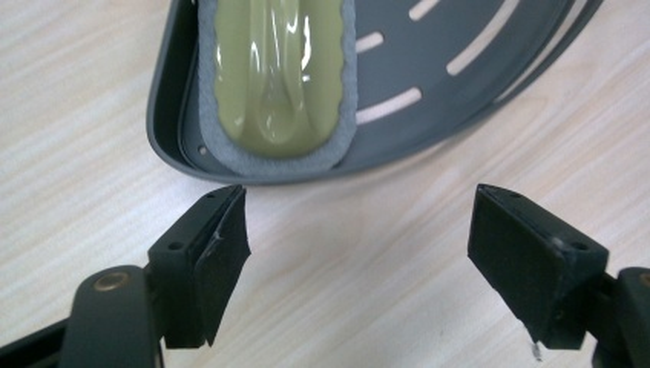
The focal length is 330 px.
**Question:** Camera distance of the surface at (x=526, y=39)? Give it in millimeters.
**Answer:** 206 millimeters

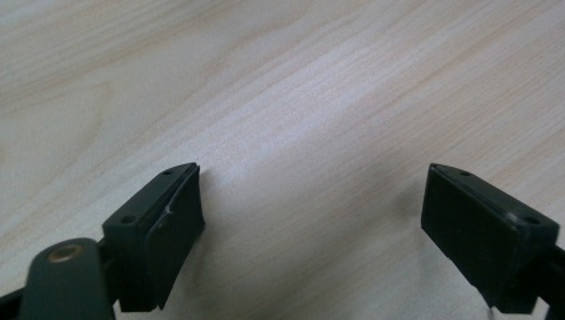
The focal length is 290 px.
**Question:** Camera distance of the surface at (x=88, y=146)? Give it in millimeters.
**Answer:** 104 millimeters

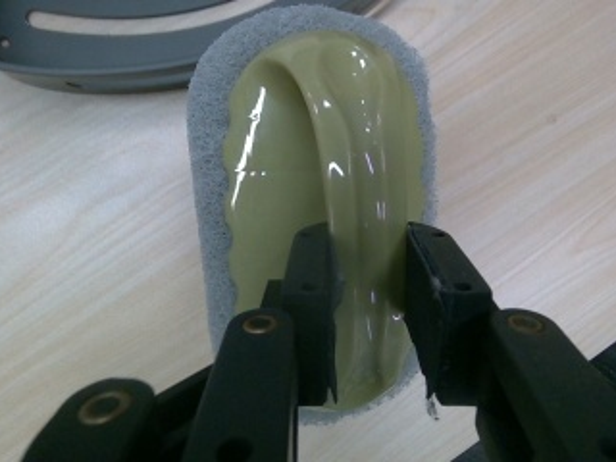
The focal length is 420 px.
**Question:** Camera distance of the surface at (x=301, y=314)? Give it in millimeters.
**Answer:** 75 millimeters

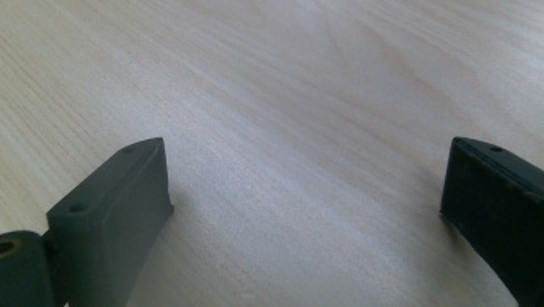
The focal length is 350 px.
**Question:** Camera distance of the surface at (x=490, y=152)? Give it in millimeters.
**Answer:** 77 millimeters

